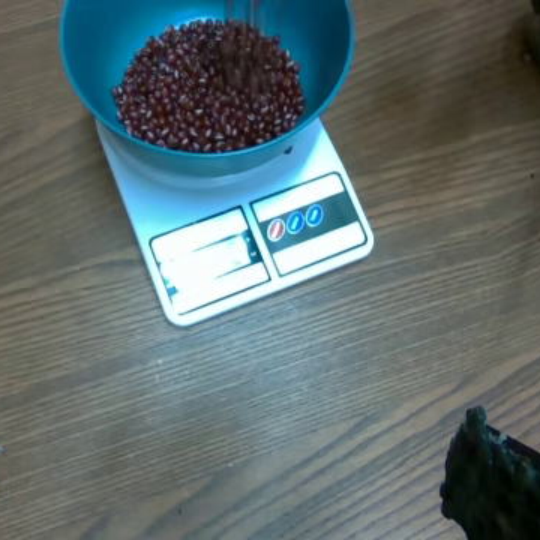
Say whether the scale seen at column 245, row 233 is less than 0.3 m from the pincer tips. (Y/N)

Y.

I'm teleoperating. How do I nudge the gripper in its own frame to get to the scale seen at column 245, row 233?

Right by 0.013 m, down by 0.050 m and forward by 0.237 m.

